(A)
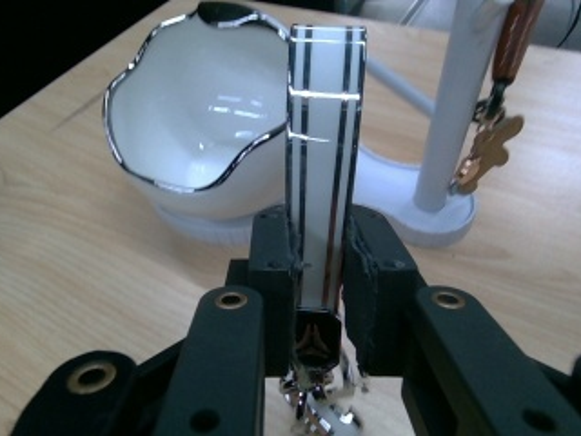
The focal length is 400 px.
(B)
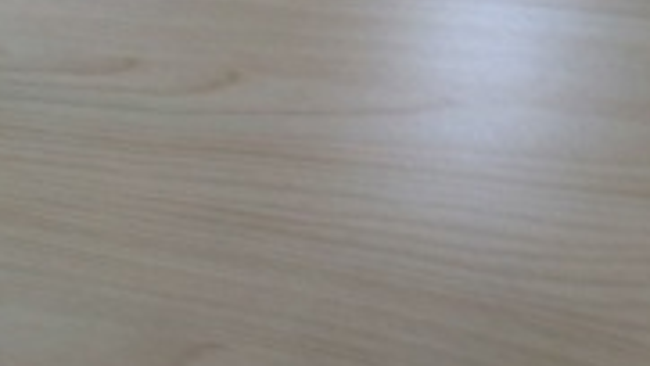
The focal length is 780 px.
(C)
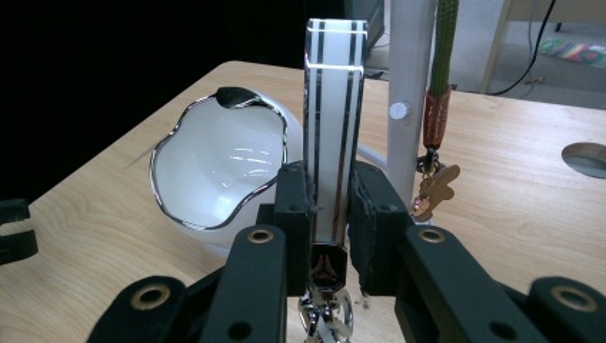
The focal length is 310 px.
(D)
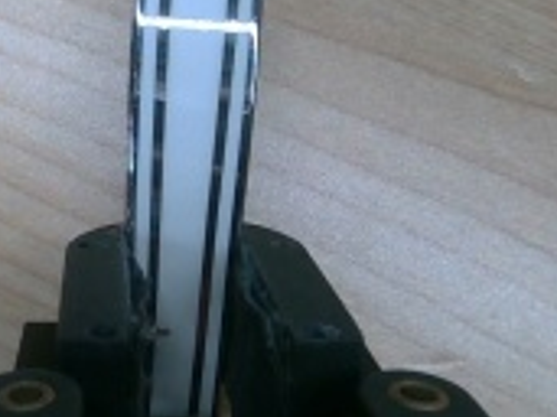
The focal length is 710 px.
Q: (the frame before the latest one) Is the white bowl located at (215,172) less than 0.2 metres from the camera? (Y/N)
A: N
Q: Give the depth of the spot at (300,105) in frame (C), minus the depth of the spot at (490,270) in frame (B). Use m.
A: 0.244 metres
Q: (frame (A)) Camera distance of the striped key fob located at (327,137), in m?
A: 0.084 metres
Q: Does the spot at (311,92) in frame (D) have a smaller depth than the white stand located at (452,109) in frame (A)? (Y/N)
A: Y
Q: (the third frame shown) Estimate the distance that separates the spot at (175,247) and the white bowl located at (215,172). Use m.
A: 0.083 metres
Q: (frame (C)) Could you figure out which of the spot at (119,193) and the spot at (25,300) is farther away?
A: The spot at (119,193)
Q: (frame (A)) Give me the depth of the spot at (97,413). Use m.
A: 0.051 metres
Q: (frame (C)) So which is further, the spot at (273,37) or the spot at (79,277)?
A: The spot at (273,37)
